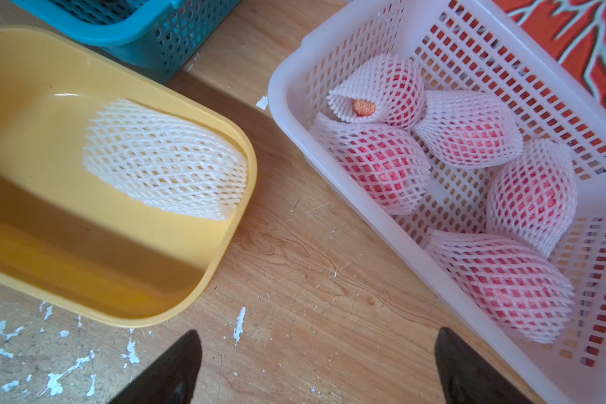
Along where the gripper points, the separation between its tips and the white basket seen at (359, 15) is 8.5 inches.
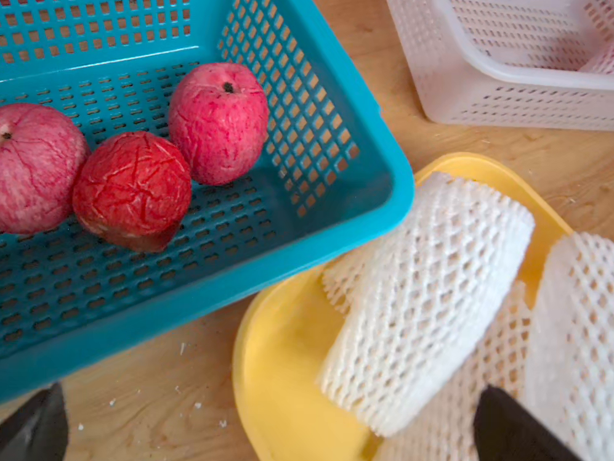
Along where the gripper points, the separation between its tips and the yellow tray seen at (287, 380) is 4.4 inches.
